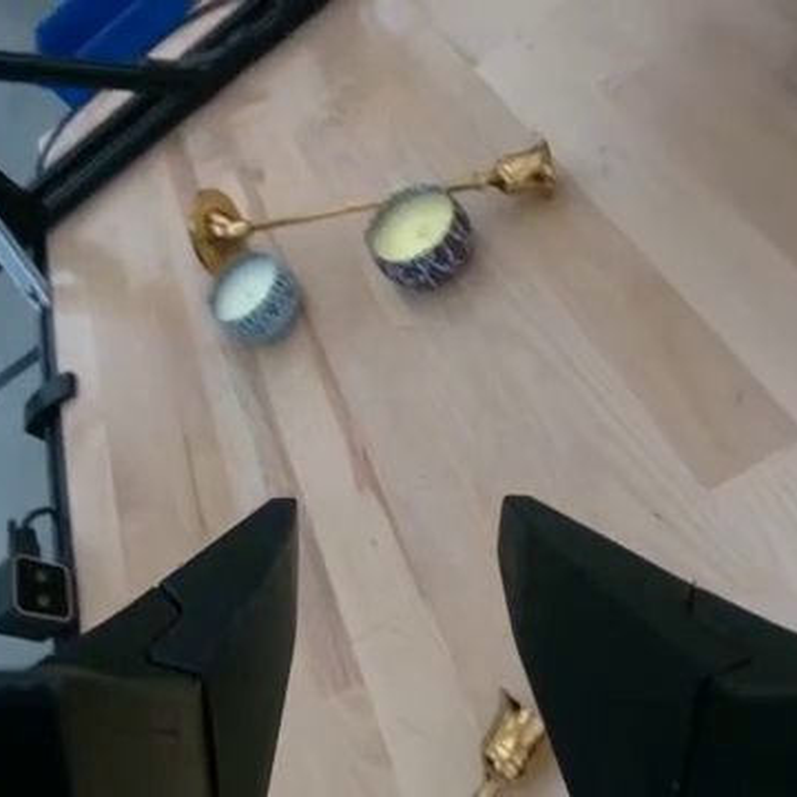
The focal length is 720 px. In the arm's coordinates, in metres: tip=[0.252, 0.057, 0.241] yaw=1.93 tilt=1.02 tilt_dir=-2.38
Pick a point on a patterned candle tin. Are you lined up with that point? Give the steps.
Patterned candle tin: pixel (421, 273)
Where the gripper would land if lowered vertically: (691, 714)
Gap right in the picture ≈ -0.086 m
Gap up in the picture ≈ 0.249 m
Picture right, in the arm's axes = (cos(yaw), sin(yaw)) = (cos(1.93), sin(1.93)) = (-0.352, 0.936)
Picture up, in the arm's axes = (-sin(yaw), cos(yaw)) = (-0.936, -0.352)
Move = gap right × picture right + gap up × picture up = -0.086 × (-0.352, 0.936) + 0.249 × (-0.936, -0.352) = (-0.203, -0.168) m
Target = tip + move = (0.252, 0.057) + (-0.203, -0.168) = (0.049, -0.111) m
Length of the move = √((-0.203)² + (-0.168)²) = 0.264 m
Lined up (within 0.02 m)? 0.264 ≥ 0.02, so no
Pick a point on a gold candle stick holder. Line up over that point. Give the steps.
Gold candle stick holder: pixel (519, 176)
Where the gripper would land if lowered vertically: (691, 714)
Gap right in the picture ≈ -0.018 m
Gap up in the picture ≈ 0.293 m
Picture right, in the arm's axes = (cos(yaw), sin(yaw)) = (cos(1.93), sin(1.93)) = (-0.352, 0.936)
Picture up, in the arm's axes = (-sin(yaw), cos(yaw)) = (-0.936, -0.352)
Move = gap right × picture right + gap up × picture up = -0.018 × (-0.352, 0.936) + 0.293 × (-0.936, -0.352) = (-0.268, -0.120) m
Target = tip + move = (0.252, 0.057) + (-0.268, -0.120) = (-0.016, -0.063) m
Length of the move = √((-0.268)² + (-0.120)²) = 0.294 m
Lined up before the move (within 0.02 m)? 0.294 ≥ 0.02, so no
